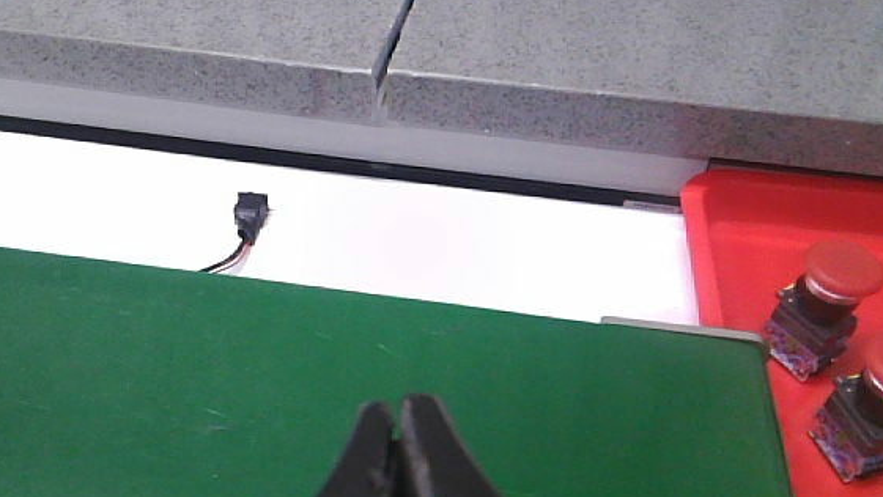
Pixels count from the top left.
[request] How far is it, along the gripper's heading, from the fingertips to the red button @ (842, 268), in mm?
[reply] 270 mm
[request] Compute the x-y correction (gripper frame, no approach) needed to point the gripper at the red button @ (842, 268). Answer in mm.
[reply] right 223 mm, then down 77 mm
